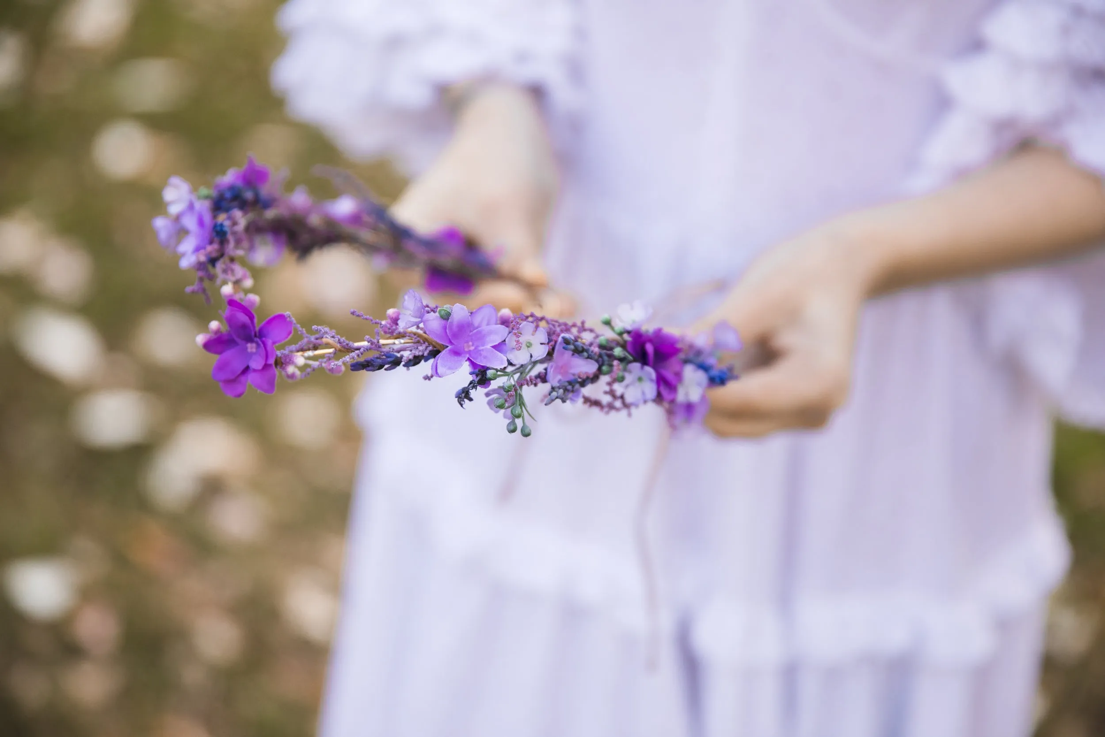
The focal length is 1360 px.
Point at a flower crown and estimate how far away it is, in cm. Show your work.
Location: (418, 325)
Edges: (157, 237), (732, 378)
Apparent size = √((732 - 157)² + (378 - 237)²) = 592 px
Physical size ≈ 19.4 cm
Depth = focal length · physical size / apparent size = 1360 · 19.4 / 592 = 44.6 cm
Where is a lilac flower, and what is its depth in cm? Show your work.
Location: (246, 350)
Edges: (232, 395), (255, 315)
Apparent size = √((255 - 232)² + (395 - 315)²) = 83 px
Physical size ≈ 2.6 cm
Depth = focal length · physical size / apparent size = 1360 · 2.6 / 83 = 42.6 cm
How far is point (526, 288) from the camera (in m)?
0.567
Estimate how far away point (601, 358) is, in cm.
43.5
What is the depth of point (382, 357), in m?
0.409
